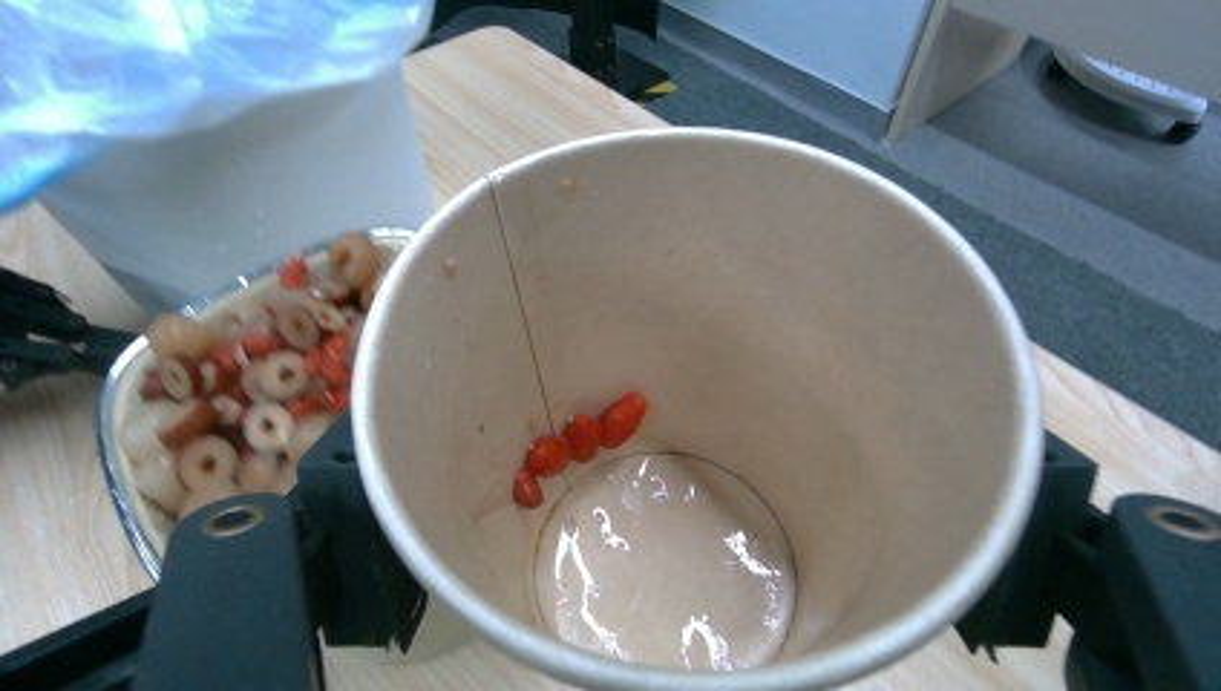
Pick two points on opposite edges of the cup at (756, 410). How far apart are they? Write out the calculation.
Actual size ≈ 7.3 cm
Endpoints: (355, 410), (1038, 410)
Apparent size = 1038 − 355 = 683 px
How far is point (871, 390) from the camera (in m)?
0.096
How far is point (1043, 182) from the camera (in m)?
1.403
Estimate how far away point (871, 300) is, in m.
0.092
